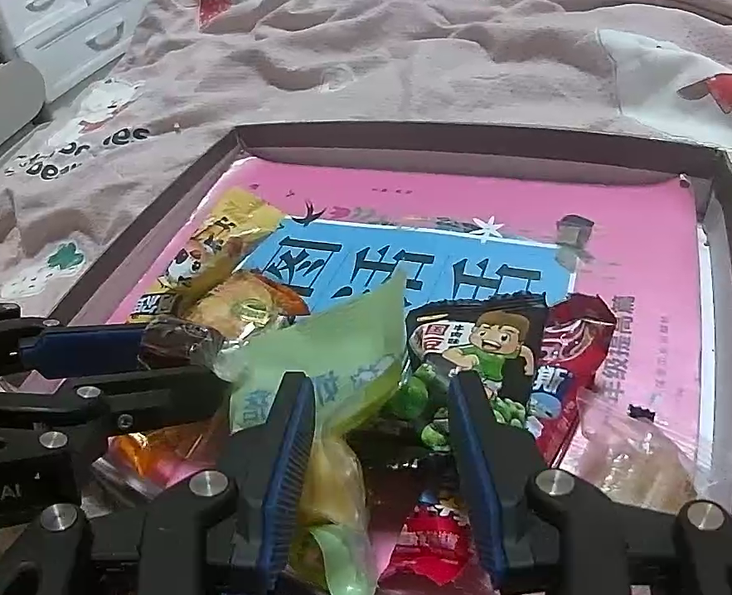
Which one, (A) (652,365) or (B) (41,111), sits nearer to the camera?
(A) (652,365)

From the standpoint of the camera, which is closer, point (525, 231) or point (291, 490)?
point (291, 490)

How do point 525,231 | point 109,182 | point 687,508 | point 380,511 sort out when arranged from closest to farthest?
1. point 687,508
2. point 380,511
3. point 525,231
4. point 109,182

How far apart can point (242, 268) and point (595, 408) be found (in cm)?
15.8

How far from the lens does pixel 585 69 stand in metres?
0.303

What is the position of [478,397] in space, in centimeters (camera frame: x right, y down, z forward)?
(2.4, 2.2, 10.6)

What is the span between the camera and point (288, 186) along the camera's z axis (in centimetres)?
30.7

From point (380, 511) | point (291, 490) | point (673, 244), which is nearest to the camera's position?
point (291, 490)

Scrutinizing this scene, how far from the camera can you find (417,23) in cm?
41.9

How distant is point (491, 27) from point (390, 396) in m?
0.337

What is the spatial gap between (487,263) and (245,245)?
0.109m

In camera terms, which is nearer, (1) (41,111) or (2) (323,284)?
(2) (323,284)

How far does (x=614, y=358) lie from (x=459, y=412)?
0.333 feet

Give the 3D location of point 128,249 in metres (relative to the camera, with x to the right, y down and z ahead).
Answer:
(-0.137, -0.026, 0.270)

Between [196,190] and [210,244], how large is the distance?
4.19 inches

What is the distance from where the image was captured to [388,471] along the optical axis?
143 mm

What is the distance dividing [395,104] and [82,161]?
11.06 inches

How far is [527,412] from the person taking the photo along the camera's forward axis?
14.2cm

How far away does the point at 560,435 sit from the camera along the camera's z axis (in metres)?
0.136

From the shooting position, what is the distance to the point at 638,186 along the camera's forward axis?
8.96 inches

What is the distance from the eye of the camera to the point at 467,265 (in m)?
0.228

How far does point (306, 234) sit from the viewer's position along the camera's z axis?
273mm

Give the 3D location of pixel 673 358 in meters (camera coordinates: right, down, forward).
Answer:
(0.114, 0.025, 0.165)
